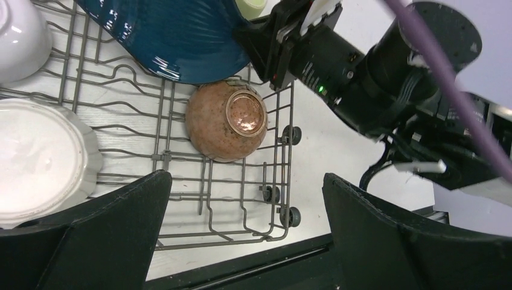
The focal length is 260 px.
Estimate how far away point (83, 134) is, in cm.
28.1
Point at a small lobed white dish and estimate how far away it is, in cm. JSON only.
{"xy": [50, 155], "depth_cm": 25.8}
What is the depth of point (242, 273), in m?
0.421
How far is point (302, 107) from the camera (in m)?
0.521
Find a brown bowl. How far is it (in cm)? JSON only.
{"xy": [226, 118], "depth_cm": 34.7}
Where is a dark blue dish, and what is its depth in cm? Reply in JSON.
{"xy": [173, 32], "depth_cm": 32.7}
